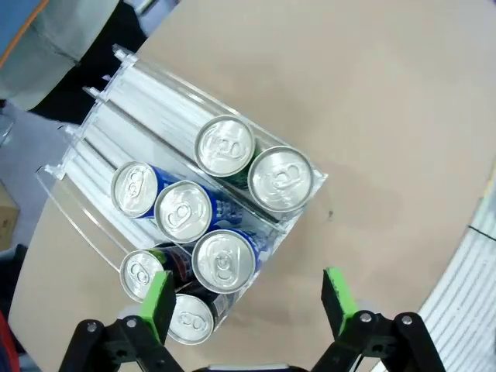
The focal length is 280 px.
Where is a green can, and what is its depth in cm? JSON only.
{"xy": [226, 149], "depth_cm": 22.6}
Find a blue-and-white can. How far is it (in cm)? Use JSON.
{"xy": [136, 185], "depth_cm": 23.7}
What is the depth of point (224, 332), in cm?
34.9
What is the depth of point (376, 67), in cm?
34.9
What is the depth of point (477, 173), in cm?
31.1
